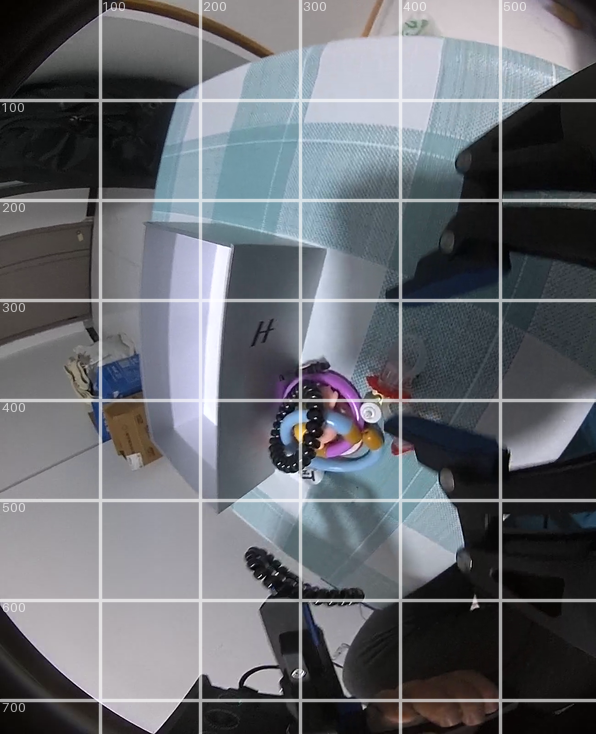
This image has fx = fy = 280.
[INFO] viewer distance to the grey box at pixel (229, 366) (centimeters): 12.2
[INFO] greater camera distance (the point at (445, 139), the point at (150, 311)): point at (150, 311)
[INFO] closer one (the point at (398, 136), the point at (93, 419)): point at (398, 136)
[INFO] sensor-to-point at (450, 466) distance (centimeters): 7.2
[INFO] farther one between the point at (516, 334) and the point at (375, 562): point at (375, 562)
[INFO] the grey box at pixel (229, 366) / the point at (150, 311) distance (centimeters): 9.5
